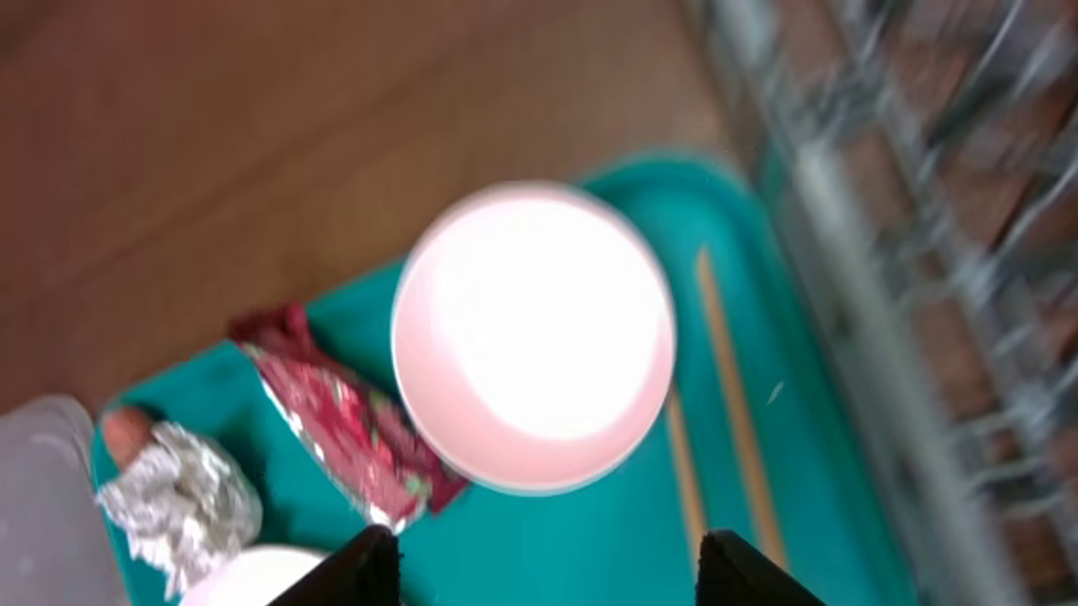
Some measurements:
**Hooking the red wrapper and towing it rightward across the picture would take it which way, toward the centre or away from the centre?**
toward the centre

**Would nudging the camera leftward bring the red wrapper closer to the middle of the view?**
yes

